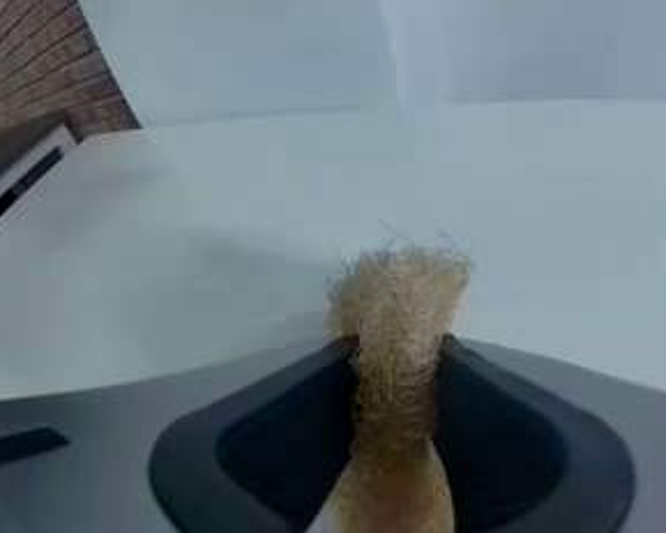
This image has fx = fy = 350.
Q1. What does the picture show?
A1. A dark gripper holds a tan, bristly fibre object over a white surface.

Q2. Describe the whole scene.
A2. A gripper with dark jaws holds a tan object with a frayed, fibrous end in front of a broad white surface. Pale panels stand behind it, and a patch of brickwork shows in the top left corner.

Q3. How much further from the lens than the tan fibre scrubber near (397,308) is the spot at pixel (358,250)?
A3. 4.1 inches

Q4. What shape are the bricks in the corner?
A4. Rectangular

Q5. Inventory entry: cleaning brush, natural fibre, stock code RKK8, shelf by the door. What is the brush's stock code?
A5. The brush's stock code is RKK8.

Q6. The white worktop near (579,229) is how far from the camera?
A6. 6.3 inches

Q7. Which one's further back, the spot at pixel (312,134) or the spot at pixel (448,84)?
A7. the spot at pixel (448,84)

